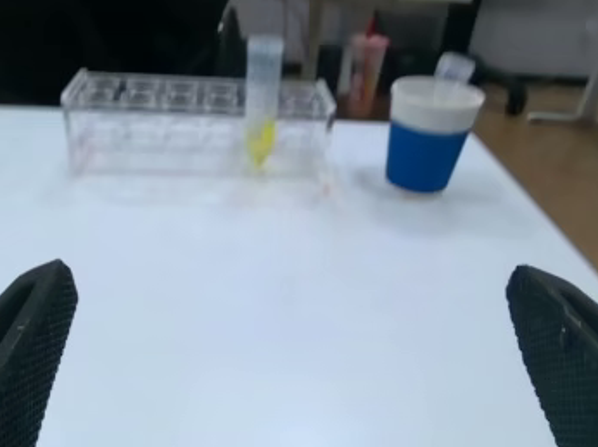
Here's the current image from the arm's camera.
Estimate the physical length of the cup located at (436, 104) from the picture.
About 101 millimetres.
